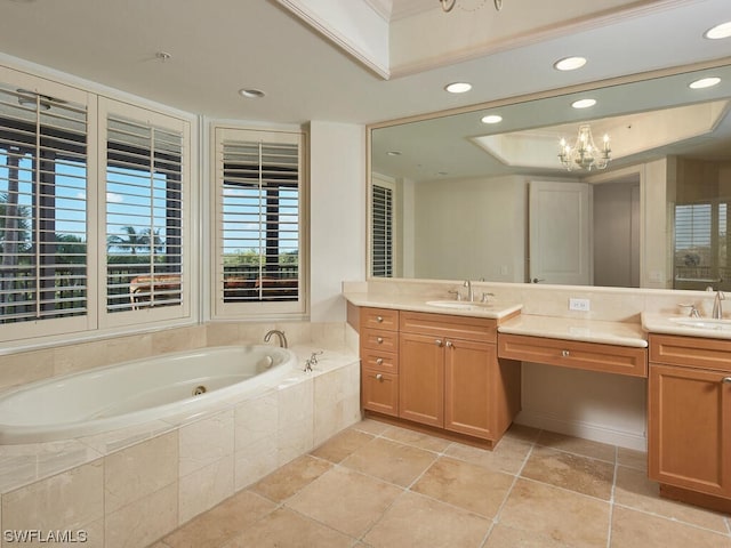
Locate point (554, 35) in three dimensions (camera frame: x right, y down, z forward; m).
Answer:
(0.92, -1.15, 2.00)

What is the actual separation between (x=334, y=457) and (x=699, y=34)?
2968mm

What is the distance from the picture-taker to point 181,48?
2.17 meters

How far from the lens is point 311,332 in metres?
3.44

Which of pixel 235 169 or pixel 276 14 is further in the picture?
pixel 235 169

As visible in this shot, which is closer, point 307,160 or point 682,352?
point 682,352

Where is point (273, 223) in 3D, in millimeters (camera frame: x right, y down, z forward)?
(-770, -426, 3447)

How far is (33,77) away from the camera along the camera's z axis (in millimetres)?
2361

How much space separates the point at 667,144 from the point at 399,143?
1.83m

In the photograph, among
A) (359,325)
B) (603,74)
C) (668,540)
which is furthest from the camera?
(359,325)

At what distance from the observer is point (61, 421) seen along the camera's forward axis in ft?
7.52

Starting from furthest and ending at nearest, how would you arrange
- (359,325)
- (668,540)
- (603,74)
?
(359,325) > (603,74) > (668,540)

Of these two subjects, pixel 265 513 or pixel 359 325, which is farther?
pixel 359 325

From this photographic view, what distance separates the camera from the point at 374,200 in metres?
3.55

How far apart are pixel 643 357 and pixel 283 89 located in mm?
2619

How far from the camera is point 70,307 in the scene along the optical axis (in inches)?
100

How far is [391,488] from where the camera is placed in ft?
7.25

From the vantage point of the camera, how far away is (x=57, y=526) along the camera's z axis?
1443 millimetres

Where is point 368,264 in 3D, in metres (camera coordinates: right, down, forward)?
(0.02, -0.08, 3.58)

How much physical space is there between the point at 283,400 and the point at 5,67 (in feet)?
7.86

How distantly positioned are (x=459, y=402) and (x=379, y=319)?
788mm

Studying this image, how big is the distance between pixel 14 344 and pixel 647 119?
3.91m

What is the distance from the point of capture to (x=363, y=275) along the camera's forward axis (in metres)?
3.58
